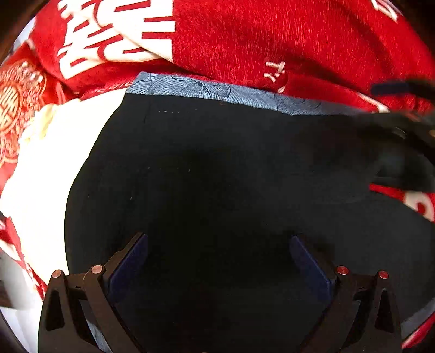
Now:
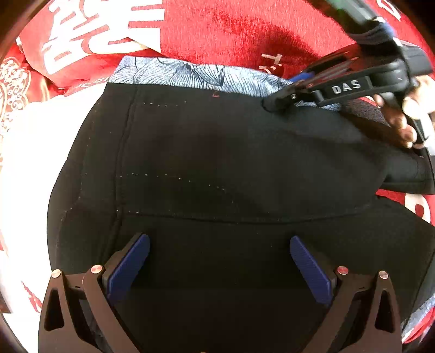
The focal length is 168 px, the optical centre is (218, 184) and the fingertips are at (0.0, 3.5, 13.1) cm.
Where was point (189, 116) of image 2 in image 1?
[198, 120]
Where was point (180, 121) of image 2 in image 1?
[189, 125]
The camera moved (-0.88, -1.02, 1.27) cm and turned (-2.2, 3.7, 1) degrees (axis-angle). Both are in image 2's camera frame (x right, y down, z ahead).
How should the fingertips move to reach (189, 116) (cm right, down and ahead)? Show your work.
Same point in image 1: (198, 120)
Lens distortion: small
Corrected for the turn = (198, 120) rotated by (2.2, -3.7, -1) degrees = (185, 112)
Shift in x = 185 - 189 = -4 px, too small to triangulate
Estimated depth ~ 14.0 cm
Right of the camera ~ -2.6 cm
Down from the camera ~ -6.1 cm
From the fingertips = (right, down, depth) - fingertips = (-2.6, -6.1, 14.0) - (0.0, 3.5, 13.1) = (-2.6, -9.6, 0.9) cm
Between the fingers? no
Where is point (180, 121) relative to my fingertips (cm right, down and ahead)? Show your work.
Same point in image 1: (189, 125)
Lens distortion: small
Corrected for the turn = (189, 125) rotated by (2.2, -3.7, -1) degrees = (176, 117)
Shift in x = 176 - 180 = -4 px, too small to triangulate
Estimated depth ~ 13.7 cm
Right of the camera ~ -3.3 cm
Down from the camera ~ -5.5 cm
From the fingertips = (right, down, depth) - fingertips = (-3.3, -5.5, 13.7) - (0.0, 3.5, 13.1) = (-3.3, -9.0, 0.6) cm
Between the fingers? no
